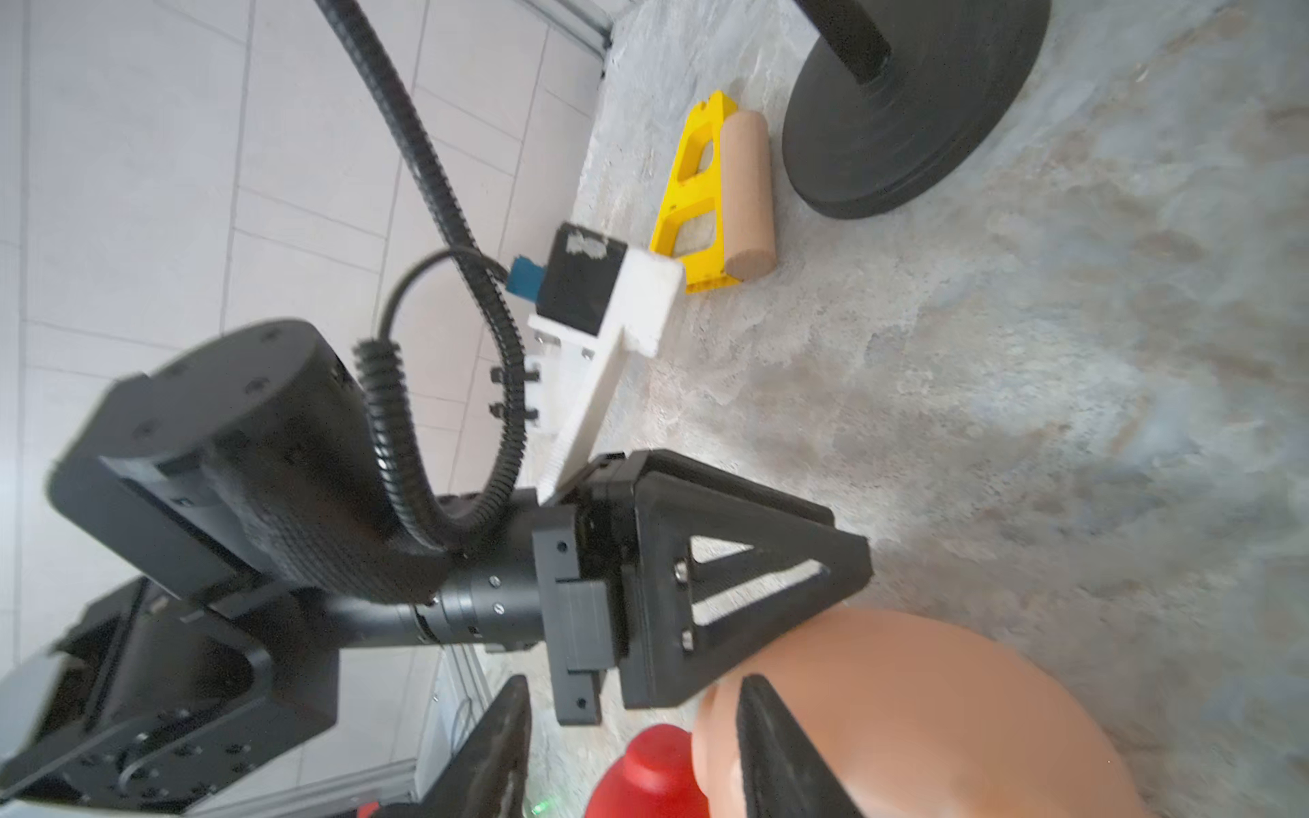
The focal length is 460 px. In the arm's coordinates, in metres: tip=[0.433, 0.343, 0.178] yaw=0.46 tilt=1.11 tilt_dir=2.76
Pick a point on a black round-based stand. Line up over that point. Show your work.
Black round-based stand: at (915, 72)
Going straight down, the gripper lands at: (952, 636)
Error right in the image ~ 0.031 m (measured parallel to the ground, though from here the point appears left of the landing spot)
Error up in the image ~ 0.227 m
Image right, in the arm's axes = (cos(yaw), sin(yaw)) = (cos(0.46), sin(0.46)) = (0.896, 0.444)
Image up, in the arm's axes = (-sin(yaw), cos(yaw)) = (-0.444, 0.896)
Move = error right * image right + error up * image up = 0.031 * (0.896, 0.444) + 0.227 * (-0.444, 0.896) = (-0.073, 0.217) m
Target = tip + move = (0.433, 0.343) + (-0.073, 0.217) = (0.360, 0.560) m
Length of the move = sqrt((-0.073)**2 + 0.217**2) = 0.229 m
Lined up before the move (within 0.02 m)? 0.229 >= 0.02, so no
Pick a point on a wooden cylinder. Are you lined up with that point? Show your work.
Wooden cylinder: at (743, 143)
Going straight down, the gripper lands at: (952, 636)
Error right in the image ~ -0.058 m
Error up in the image ~ 0.257 m
Image right, in the arm's axes = (cos(yaw), sin(yaw)) = (cos(0.46), sin(0.46)) = (0.896, 0.444)
Image up, in the arm's axes = (-sin(yaw), cos(yaw)) = (-0.444, 0.896)
Move = error right * image right + error up * image up = -0.058 * (0.896, 0.444) + 0.257 * (-0.444, 0.896) = (-0.166, 0.205) m
Target = tip + move = (0.433, 0.343) + (-0.166, 0.205) = (0.267, 0.548) m
Length of the move = sqrt((-0.166)**2 + 0.205**2) = 0.264 m
Lined up (within 0.02 m)? 0.264 >= 0.02, so no
